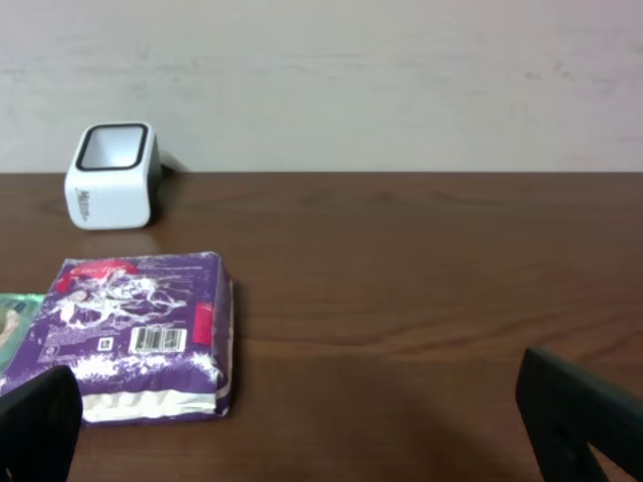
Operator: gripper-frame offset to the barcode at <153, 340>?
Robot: 3.1 in left, 3.5 in down, 5.3 in forward
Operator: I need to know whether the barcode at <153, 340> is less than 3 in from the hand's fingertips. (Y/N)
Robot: N
